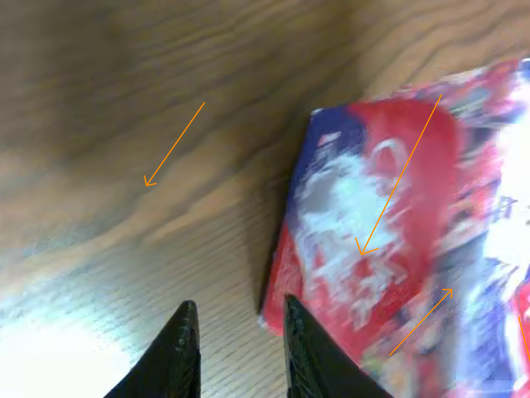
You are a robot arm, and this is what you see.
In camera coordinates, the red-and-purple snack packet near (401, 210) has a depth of 5.6 inches.
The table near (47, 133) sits 6.2 inches from the camera.
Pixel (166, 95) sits 7.1 inches from the camera.
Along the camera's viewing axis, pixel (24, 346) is 6.2 inches out.
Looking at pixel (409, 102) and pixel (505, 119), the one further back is pixel (409, 102).
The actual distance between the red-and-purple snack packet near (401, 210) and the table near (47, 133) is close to 6.2 inches.
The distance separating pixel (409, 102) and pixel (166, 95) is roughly 4.5 inches.
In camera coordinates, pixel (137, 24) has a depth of 6.8 inches.
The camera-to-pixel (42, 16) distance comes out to 6.0 inches.
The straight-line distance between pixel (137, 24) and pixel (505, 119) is 6.3 inches.
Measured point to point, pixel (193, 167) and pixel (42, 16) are 3.9 inches apart.
